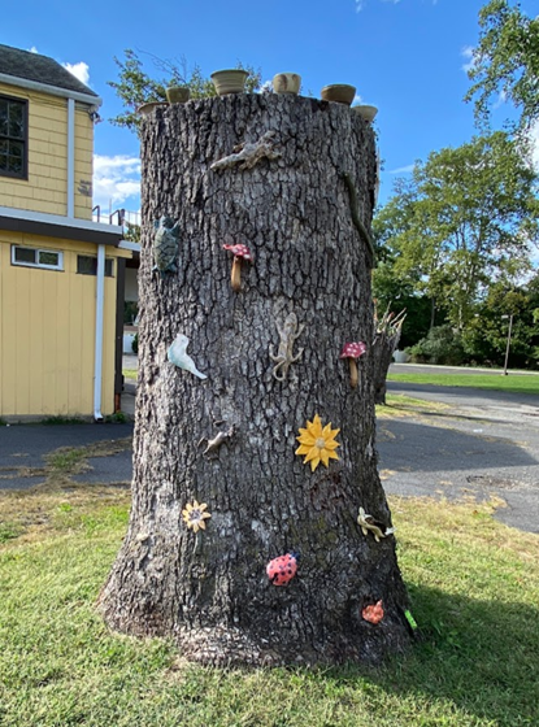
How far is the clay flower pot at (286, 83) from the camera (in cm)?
197.8
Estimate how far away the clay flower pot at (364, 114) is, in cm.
214.6
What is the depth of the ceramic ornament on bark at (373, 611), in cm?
199.0
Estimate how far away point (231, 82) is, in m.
1.990
